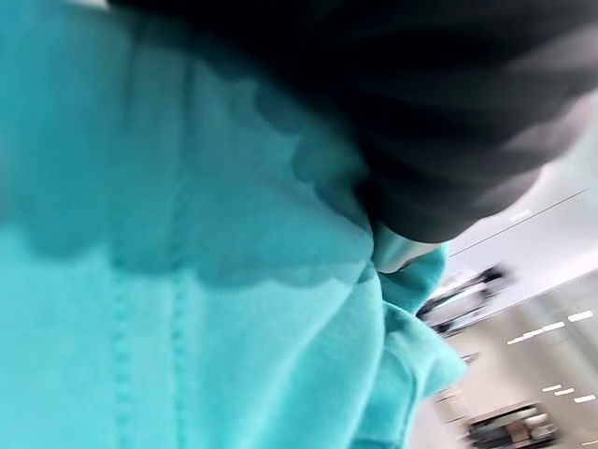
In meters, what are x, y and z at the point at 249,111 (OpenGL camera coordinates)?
(-0.015, 0.034, -0.078)

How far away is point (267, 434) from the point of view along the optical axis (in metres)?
0.08

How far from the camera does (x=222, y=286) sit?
0.243ft

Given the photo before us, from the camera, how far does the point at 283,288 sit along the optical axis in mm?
81

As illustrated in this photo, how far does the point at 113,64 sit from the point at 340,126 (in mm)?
54

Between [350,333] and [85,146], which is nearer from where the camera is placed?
[85,146]

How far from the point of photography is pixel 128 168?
65 millimetres

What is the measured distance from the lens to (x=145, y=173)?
0.07 metres

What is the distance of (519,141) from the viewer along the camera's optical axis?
2.64 inches

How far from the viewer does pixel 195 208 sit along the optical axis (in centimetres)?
7.1

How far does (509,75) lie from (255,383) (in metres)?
0.09

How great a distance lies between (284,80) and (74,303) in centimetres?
7.1

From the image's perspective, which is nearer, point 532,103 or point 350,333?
point 532,103

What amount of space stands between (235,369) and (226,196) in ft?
0.14

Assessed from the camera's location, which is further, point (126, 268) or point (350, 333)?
point (350, 333)

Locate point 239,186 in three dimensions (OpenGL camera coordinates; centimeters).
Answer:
(-1.7, 1.4, -7.6)

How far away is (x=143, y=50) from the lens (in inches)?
2.57

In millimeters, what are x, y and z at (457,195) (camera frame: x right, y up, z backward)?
(43, 13, -82)

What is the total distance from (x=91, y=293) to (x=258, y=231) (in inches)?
1.50

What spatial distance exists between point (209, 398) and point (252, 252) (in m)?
0.04

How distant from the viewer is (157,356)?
0.07m
